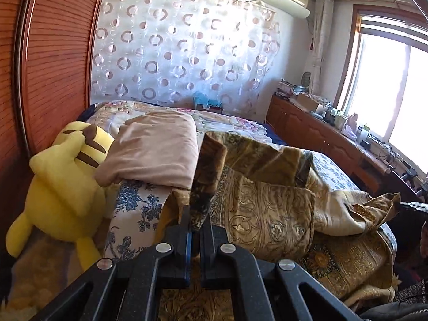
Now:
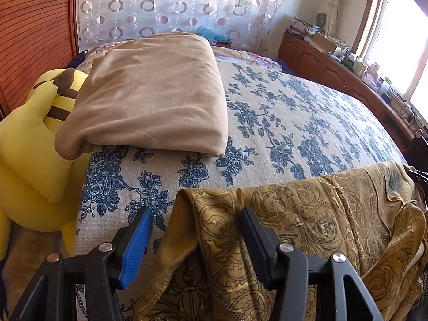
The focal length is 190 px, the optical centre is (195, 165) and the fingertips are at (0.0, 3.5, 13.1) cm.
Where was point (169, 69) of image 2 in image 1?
[166, 141]
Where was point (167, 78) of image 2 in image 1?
[165, 147]
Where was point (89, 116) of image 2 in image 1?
[120, 163]
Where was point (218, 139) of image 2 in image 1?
[189, 181]
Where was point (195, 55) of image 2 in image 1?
[182, 132]
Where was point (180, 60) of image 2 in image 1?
[173, 136]
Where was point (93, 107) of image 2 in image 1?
[123, 158]
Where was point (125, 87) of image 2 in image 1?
[141, 150]
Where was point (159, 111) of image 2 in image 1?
[160, 165]
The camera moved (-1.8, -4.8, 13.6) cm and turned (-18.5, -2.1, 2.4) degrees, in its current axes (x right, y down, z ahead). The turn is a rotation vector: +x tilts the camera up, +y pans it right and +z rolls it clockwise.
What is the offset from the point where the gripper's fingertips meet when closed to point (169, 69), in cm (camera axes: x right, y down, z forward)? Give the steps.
Match in image 1: (166, 141)
Lens distortion: too large to triangulate
Depth by eye ≈ 18.5 cm
Right of the camera ≈ -2.8 cm
Down from the camera ≈ -10.3 cm
Offset = (right, down, depth) - fingertips = (-2.8, -10.3, 18.5) - (0.0, 3.5, 13.1) = (-2.8, -13.8, 5.4) cm
Between the fingers? no
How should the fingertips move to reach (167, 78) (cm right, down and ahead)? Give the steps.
Match in image 1: (165, 147)
Lens distortion: small
Corrected for the turn = (165, 147) rotated by (18.5, 2.1, -2.4) degrees = (168, 82)
Shift in y = 82 - 78 = 4 px, too small to triangulate
Depth by eye ≈ 17.7 cm
Right of the camera ≈ -2.8 cm
Down from the camera ≈ -8.7 cm
Offset = (right, down, depth) - fingertips = (-2.8, -8.7, 17.7) - (0.0, 3.5, 13.1) = (-2.8, -12.2, 4.6) cm
Between the fingers? no
